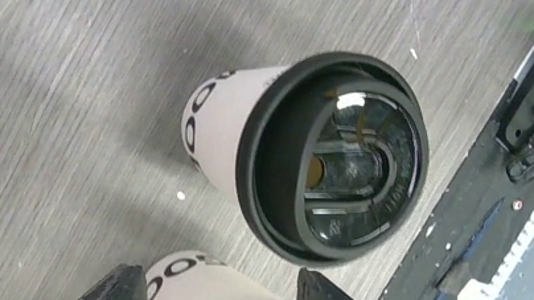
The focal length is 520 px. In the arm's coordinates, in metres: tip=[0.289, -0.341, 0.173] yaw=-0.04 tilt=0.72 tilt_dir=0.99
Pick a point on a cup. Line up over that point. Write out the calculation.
Cup: pixel (313, 143)
Going straight down, the gripper lands at: (106, 174)
Gap right in the image: about 0.049 m
Gap up in the image: about 0.031 m
Image right, in the arm's axes = (cos(yaw), sin(yaw)) = (cos(-0.04), sin(-0.04)) = (0.999, -0.040)
Image up, in the arm's axes = (-sin(yaw), cos(yaw)) = (0.040, 0.999)
Move = gap right * image right + gap up * image up = 0.049 * (0.999, -0.040) + 0.031 * (0.040, 0.999) = (0.050, 0.029) m
New position = tip + move = (0.289, -0.341) + (0.050, 0.029) = (0.339, -0.312) m
Length of the move = sqrt(0.050^2 + 0.029^2) = 0.058 m
Lined up before the move (within 0.02 m)? 0.058 >= 0.02, so no
